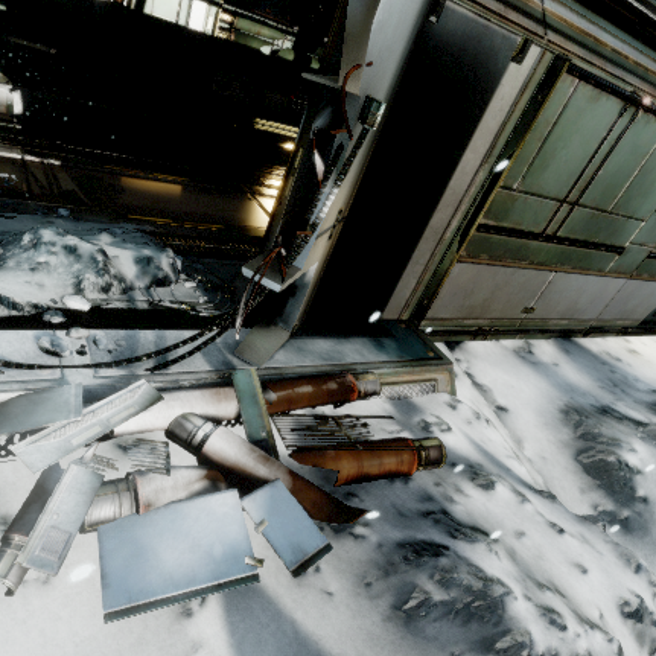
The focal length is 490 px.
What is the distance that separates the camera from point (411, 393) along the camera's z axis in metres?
4.77

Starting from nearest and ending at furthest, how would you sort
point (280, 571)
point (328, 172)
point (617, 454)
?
point (280, 571) < point (328, 172) < point (617, 454)

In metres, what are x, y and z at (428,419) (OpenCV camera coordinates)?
(0.88, 0.84, 4.45)

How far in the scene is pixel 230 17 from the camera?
1039cm

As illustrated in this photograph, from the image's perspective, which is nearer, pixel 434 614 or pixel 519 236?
pixel 434 614

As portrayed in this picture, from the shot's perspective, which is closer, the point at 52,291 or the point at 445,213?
the point at 52,291

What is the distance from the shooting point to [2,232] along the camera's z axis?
469cm

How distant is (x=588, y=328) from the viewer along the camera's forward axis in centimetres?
772

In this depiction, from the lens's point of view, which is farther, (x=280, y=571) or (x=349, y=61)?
(x=280, y=571)

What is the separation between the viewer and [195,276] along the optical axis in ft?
15.4

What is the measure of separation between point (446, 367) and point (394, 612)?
9.06 feet

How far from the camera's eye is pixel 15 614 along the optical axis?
7.02 ft

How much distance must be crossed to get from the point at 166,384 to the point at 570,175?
445cm

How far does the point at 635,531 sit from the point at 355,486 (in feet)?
10.2

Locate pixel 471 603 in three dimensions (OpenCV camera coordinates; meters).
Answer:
(0.79, 1.56, 2.74)

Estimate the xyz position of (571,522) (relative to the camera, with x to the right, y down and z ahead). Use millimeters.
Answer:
(1804, 1479, 3769)

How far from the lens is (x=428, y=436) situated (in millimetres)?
4215

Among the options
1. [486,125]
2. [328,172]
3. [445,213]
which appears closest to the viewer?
[328,172]

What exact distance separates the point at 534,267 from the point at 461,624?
4.32m

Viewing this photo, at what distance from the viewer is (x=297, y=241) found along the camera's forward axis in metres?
3.38

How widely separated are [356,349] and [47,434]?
9.31 ft

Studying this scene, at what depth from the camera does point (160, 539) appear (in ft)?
8.16

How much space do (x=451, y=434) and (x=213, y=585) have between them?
2574mm
